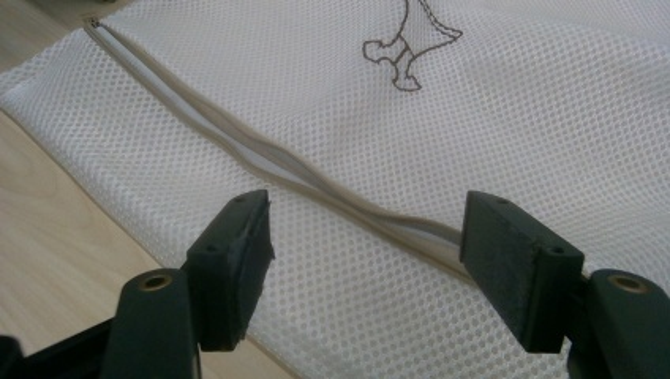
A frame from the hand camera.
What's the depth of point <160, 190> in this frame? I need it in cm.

I'd estimate 17.7 centimetres.

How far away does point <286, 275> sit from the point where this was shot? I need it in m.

Somewhere near 0.142 metres.

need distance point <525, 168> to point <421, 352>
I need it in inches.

They're about 4.2 inches apart.

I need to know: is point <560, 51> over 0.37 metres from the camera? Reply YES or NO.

NO

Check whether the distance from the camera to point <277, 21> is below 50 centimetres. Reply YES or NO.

YES

